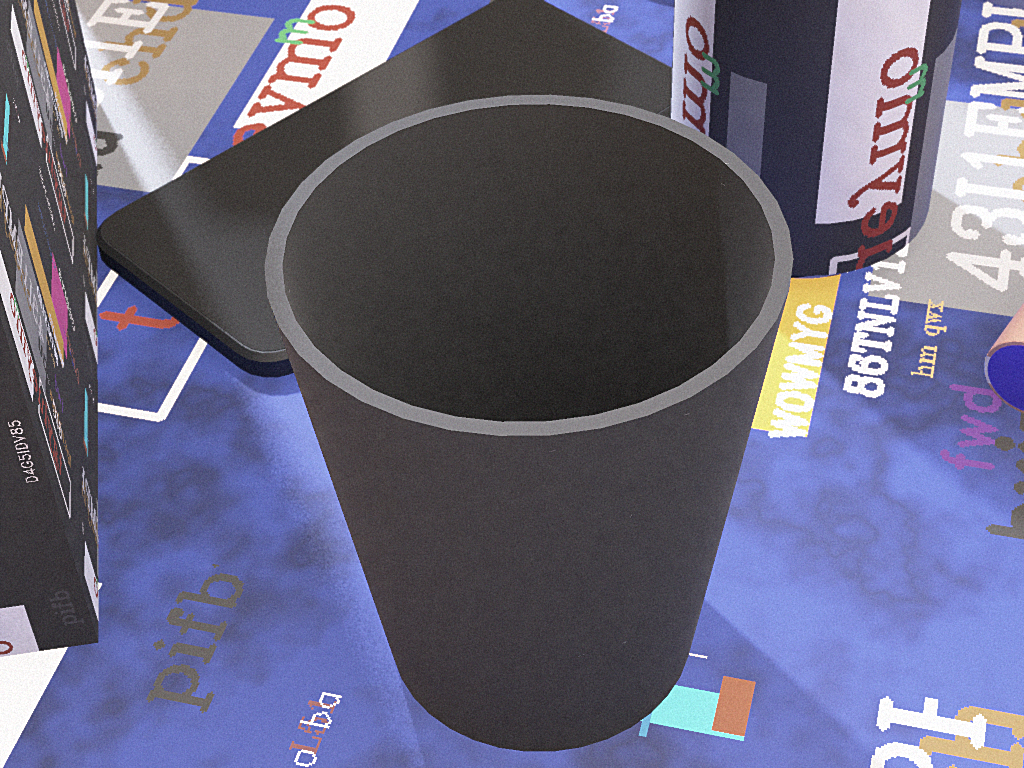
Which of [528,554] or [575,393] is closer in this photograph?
[528,554]

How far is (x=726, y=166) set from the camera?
32.6 cm

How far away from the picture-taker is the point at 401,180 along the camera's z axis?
342 mm

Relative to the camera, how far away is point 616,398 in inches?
14.76

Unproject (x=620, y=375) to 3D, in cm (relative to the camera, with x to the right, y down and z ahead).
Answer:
(2.2, -0.2, 37.1)

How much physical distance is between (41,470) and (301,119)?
179 millimetres

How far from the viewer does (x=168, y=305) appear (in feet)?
1.477

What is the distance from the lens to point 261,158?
1.594ft

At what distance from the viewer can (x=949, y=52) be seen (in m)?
0.425

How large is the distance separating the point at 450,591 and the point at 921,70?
177mm

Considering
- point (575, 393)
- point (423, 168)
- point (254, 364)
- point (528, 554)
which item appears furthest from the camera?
point (254, 364)

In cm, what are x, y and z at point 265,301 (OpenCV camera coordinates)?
(-5.9, -2.0, 44.5)

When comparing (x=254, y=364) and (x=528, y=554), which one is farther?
(x=254, y=364)

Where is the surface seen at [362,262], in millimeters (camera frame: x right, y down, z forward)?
(-28, -23, 343)

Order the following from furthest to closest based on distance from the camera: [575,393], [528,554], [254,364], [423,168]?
[254,364] > [575,393] > [423,168] > [528,554]

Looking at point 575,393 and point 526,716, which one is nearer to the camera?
point 526,716

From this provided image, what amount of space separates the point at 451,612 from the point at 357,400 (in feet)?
0.181

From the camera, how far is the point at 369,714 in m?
0.367

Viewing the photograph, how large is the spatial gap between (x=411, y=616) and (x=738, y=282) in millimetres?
84

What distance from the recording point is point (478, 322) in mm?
367

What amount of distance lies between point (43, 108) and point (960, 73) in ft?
0.835

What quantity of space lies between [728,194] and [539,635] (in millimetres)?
85

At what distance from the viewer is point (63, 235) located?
413 mm
